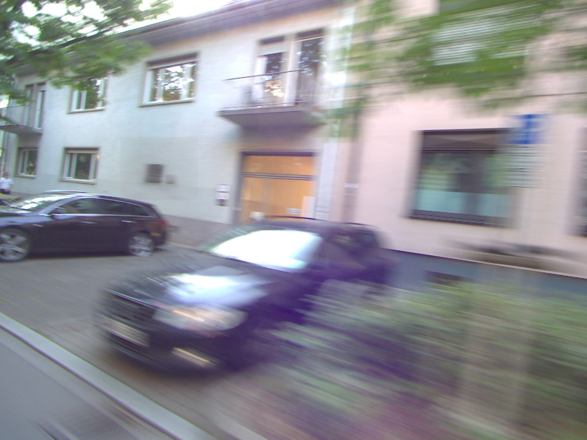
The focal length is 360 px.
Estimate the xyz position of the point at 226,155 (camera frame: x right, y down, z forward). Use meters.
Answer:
(-2.11, -1.99, 11.71)

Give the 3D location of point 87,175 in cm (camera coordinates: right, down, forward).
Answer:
(-1083, -224, 1960)

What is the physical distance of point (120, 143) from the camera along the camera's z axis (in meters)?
15.0

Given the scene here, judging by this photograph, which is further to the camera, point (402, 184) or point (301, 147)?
point (301, 147)

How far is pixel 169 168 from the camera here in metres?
14.1

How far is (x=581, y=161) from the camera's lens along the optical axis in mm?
6571

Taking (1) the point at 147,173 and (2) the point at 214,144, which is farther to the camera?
(1) the point at 147,173

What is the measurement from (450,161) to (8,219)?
937cm

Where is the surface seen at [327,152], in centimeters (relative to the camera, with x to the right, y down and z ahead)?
(91, -174, 967)

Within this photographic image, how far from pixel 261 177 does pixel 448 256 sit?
19.6 ft

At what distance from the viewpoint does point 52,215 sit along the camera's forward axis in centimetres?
772

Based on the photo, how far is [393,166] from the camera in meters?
8.53

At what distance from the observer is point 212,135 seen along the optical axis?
12.1 metres

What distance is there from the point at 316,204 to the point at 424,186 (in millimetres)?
2801

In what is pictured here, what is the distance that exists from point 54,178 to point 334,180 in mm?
14966

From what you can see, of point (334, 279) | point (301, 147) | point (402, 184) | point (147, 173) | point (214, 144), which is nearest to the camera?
point (334, 279)

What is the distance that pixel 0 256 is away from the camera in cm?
714

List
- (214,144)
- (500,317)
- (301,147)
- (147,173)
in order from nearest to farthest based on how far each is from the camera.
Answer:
(500,317)
(301,147)
(214,144)
(147,173)

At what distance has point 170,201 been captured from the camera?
42.7 ft

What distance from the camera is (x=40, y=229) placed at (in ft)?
24.8

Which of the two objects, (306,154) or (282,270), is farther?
(306,154)

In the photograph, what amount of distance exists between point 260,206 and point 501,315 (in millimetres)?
9500

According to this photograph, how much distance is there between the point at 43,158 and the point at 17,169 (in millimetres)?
3140
